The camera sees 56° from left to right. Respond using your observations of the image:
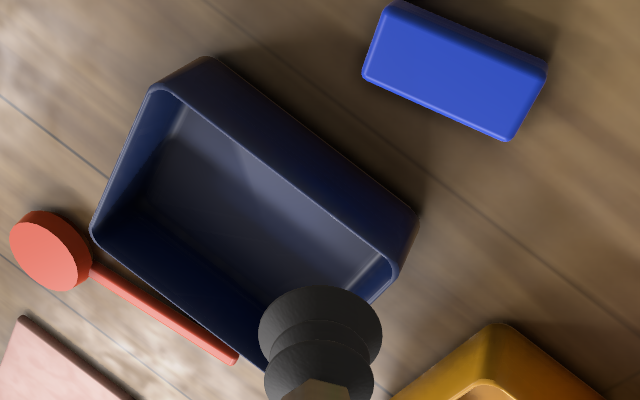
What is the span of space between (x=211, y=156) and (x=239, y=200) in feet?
0.095

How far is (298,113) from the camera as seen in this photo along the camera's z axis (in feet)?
0.982

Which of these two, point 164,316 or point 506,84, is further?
point 164,316

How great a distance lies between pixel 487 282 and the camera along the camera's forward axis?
12.10 inches

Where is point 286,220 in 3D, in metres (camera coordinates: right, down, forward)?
(-0.018, 0.011, 0.332)

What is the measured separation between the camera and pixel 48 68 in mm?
345

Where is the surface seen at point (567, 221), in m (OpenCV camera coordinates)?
(0.112, 0.010, 0.275)

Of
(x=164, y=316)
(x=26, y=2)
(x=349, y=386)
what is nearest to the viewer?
(x=349, y=386)

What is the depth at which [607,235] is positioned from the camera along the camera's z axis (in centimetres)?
27.1

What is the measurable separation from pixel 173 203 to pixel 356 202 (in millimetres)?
131

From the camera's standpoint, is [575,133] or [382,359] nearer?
[575,133]

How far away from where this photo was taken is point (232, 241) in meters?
0.355

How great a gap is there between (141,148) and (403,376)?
20.0 cm

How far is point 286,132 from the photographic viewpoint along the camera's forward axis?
11.24 inches

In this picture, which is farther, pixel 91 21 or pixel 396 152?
pixel 91 21

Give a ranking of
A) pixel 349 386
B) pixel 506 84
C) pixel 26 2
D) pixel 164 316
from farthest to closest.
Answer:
pixel 164 316
pixel 26 2
pixel 506 84
pixel 349 386

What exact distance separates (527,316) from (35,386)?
0.422 metres

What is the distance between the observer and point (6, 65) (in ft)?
1.170

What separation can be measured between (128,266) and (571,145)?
9.24 inches

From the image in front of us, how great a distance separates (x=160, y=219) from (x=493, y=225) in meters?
0.195

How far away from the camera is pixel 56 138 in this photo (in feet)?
1.219

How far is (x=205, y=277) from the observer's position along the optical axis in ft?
1.170

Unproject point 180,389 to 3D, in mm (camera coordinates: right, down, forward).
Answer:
(-105, 143, 457)
